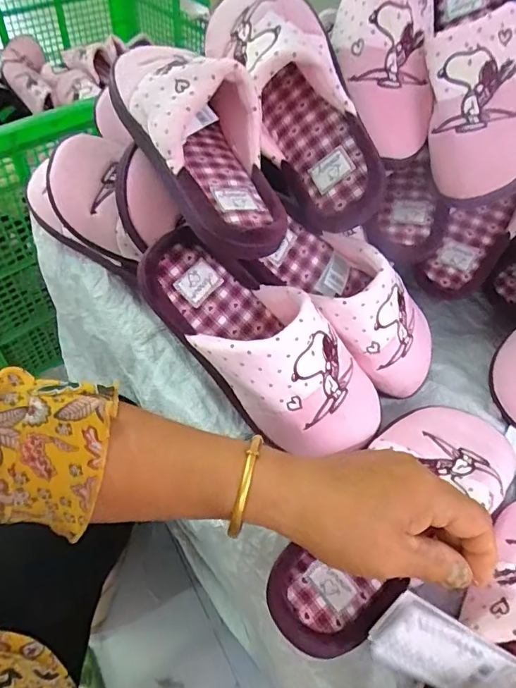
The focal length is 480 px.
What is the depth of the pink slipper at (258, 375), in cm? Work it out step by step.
Edge pixels: (173, 231), (355, 449)
Physical size across the line of sight ~ 22.8 cm
Size in pixels = sqrt((355 - 173)**2 + (449 - 231)**2) = 284 px
Distance = focal length * physical size / size in pixels = 480 * 22.8 / 284 = 38.5 cm
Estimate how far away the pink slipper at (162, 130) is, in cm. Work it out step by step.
Edge pixels: (141, 47), (275, 252)
Physical size across the line of sight ~ 19.0 cm
Size in pixels = sqrt((275 - 141)**2 + (252 - 47)**2) = 245 px
Distance = focal length * physical size / size in pixels = 480 * 19.0 / 245 = 37.2 cm
